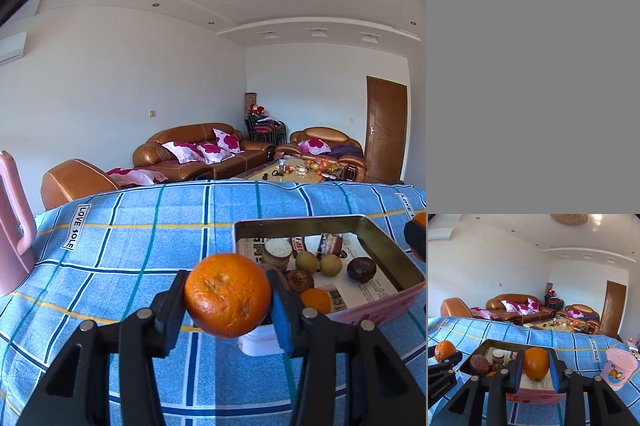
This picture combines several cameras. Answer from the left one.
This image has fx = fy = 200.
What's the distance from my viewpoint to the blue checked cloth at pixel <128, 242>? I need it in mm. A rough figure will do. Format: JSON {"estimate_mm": 281}
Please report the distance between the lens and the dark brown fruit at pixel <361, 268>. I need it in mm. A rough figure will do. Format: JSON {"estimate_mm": 173}
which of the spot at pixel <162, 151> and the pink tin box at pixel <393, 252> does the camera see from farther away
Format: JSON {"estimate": "spot at pixel <162, 151>"}
